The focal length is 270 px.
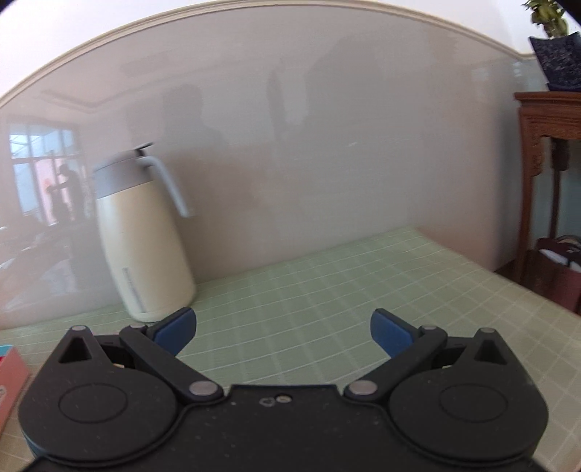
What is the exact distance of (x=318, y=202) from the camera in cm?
52.6

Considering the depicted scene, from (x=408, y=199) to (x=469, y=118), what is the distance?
1.094 feet

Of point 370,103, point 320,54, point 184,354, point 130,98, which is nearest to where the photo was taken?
point 184,354

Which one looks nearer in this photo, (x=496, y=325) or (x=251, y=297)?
(x=496, y=325)

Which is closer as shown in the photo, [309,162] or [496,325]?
[496,325]

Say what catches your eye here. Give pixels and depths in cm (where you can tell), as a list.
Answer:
- wooden stand (528, 139)
- green checked tablecloth (327, 283): 41.5 cm

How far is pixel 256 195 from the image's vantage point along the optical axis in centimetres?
49.6

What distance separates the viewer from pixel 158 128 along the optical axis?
41.9cm

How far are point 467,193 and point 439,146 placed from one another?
0.17 metres

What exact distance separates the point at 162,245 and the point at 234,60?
0.36 m

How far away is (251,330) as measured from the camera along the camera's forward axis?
1.117 feet

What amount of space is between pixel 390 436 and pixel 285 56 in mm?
558

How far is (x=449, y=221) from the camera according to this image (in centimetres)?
62.0

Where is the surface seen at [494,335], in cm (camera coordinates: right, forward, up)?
(7.5, 7.1, -3.2)

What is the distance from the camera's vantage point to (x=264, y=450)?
0.04 meters

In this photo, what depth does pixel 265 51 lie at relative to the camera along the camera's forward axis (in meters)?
0.41

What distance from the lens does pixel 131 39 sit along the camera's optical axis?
0.34 m

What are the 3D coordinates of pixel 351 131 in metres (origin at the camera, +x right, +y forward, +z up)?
(0.135, 0.498, 0.233)
